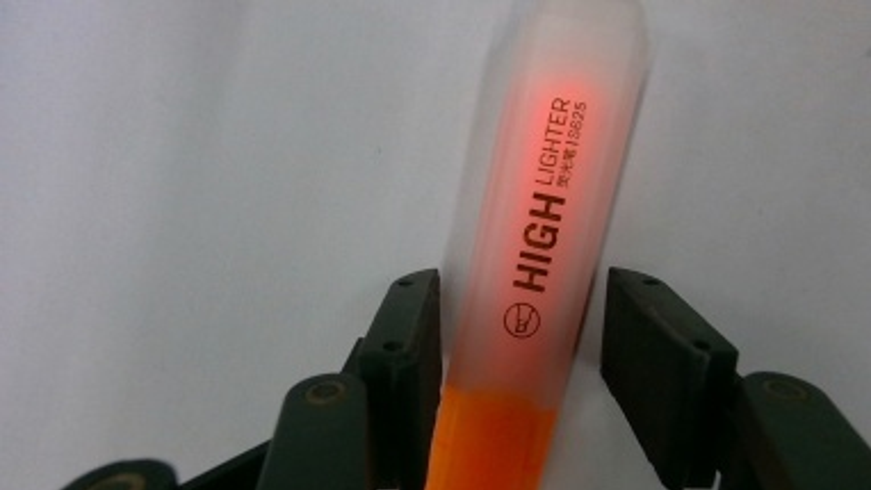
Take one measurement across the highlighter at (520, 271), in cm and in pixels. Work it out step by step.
Physical size ≈ 2.1 cm
Edges: (473, 262), (589, 285)
Size in pixels = √((589 - 473)² + (285 - 262)²) = 118 px
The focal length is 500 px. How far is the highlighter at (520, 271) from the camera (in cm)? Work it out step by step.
Distance = focal length × physical size / size in pixels = 500 × 2.1 / 118 = 8.9 cm
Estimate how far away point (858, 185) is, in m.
0.103
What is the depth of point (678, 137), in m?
0.106
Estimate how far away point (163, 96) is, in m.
0.117
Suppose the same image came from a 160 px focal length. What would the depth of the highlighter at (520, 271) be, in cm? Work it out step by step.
Distance = focal length × physical size / size in pixels = 160 × 2.1 / 118 = 2.8 cm
